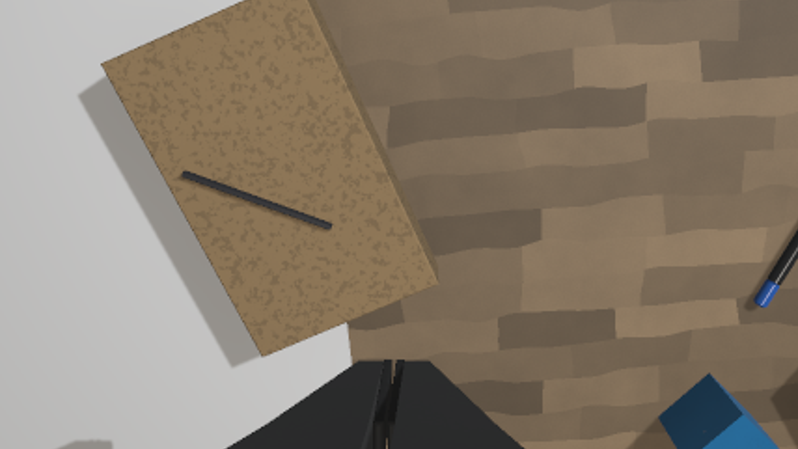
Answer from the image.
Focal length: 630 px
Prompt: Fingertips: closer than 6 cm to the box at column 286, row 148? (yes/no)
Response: no

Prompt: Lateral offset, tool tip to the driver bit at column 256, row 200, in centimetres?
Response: 7.1 cm left, more or less.

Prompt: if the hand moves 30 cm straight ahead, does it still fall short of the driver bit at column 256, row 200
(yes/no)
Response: no

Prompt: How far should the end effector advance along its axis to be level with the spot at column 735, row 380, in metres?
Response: 0.178 m or so.

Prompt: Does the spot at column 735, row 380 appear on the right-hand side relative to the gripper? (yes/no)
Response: yes

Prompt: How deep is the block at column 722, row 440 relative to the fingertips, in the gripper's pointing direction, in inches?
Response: That'd be 5.5 in.

